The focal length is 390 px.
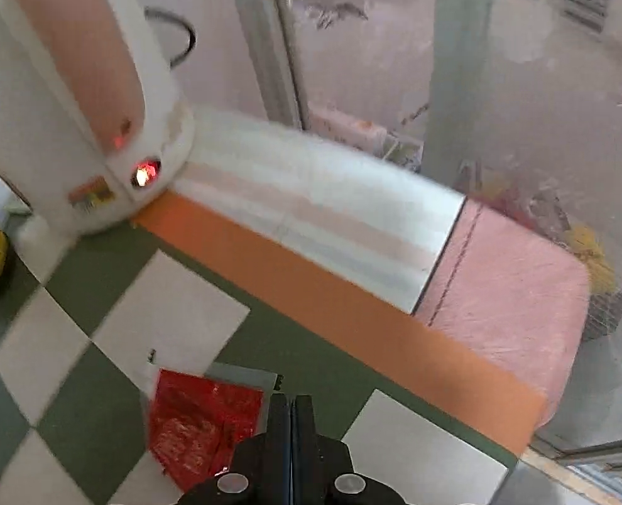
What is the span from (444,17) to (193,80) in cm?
26.3

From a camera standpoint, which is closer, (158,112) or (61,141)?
(61,141)

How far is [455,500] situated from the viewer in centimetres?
12.9

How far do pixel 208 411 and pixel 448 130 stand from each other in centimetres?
31.7

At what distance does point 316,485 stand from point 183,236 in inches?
6.87

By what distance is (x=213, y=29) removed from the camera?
1.071 ft

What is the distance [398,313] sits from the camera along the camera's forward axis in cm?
17.7

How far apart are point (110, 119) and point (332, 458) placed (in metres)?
0.19

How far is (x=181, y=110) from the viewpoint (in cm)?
24.7

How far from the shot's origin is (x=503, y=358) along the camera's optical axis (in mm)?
159

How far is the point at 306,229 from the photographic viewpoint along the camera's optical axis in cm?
20.8

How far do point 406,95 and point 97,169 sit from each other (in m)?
0.27

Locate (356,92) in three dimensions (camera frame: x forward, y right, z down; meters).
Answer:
(0.361, 0.046, -0.161)

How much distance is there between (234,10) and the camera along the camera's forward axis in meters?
0.31

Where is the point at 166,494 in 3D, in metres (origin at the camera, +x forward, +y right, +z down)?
(0.144, -0.067, 0.111)

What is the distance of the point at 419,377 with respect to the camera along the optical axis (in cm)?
16.0

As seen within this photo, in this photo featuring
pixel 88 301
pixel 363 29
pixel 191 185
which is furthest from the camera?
pixel 363 29

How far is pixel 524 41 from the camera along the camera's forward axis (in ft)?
0.73

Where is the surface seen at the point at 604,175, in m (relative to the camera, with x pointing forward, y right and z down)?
(0.253, 0.247, -0.075)

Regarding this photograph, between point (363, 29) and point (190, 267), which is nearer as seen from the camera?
point (190, 267)

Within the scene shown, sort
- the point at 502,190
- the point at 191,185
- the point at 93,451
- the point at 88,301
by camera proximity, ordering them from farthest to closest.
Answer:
1. the point at 502,190
2. the point at 191,185
3. the point at 88,301
4. the point at 93,451

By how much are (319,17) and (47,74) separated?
0.24m

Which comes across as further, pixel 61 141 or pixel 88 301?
pixel 88 301
